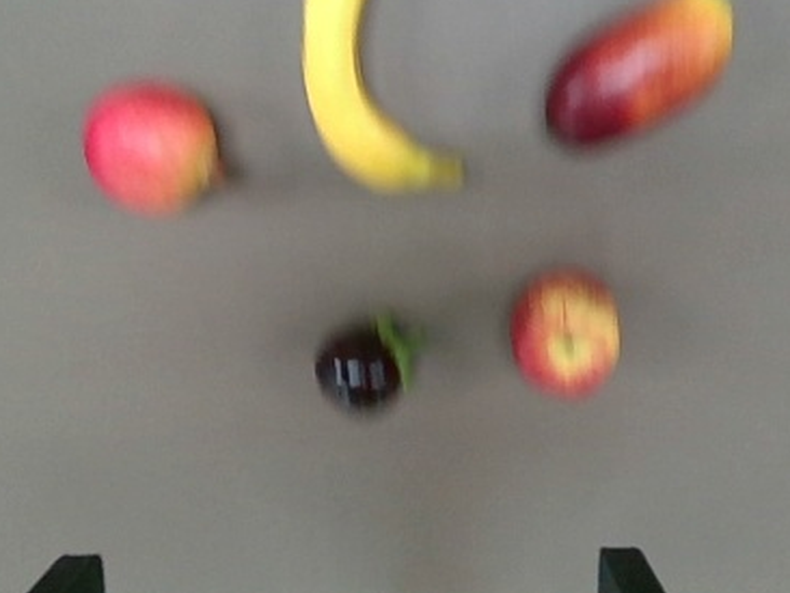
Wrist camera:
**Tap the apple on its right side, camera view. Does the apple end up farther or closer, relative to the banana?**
closer

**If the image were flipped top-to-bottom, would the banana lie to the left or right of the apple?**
left

